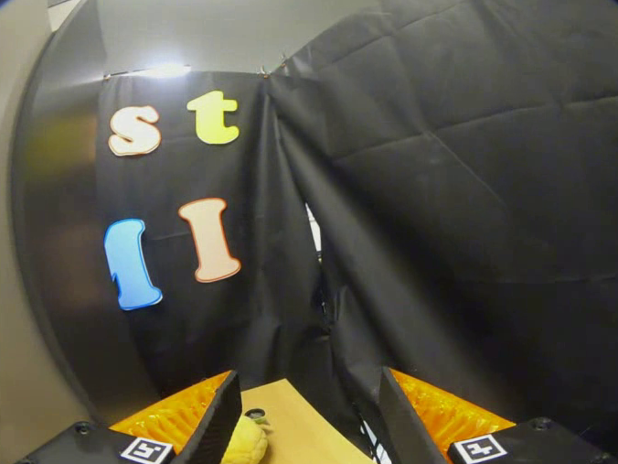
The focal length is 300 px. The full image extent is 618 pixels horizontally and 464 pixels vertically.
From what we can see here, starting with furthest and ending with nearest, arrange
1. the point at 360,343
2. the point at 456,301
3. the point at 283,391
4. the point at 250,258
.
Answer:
the point at 250,258 > the point at 360,343 > the point at 283,391 > the point at 456,301

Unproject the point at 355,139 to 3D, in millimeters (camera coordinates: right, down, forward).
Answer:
(126, -289, 757)

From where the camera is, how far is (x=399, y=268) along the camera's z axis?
2.303 ft

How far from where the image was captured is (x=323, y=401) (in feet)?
3.08

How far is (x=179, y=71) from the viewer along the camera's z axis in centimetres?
95.7

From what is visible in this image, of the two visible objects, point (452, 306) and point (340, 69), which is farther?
point (340, 69)

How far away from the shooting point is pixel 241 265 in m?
1.01

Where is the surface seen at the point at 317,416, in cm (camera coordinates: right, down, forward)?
(2.1, 50.3, 57.1)

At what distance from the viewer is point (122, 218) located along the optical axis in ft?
2.54

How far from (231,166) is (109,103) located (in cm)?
56.2

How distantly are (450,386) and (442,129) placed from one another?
670mm

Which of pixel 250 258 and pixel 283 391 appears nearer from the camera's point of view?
pixel 283 391

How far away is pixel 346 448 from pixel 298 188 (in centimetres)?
91.7

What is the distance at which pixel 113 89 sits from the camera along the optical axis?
775 mm

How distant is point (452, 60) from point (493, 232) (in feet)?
1.38

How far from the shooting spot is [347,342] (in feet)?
2.91

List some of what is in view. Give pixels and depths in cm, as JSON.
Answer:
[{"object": "black cloth wall", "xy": [500, 220], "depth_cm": 45.9}]

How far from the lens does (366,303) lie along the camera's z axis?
789mm
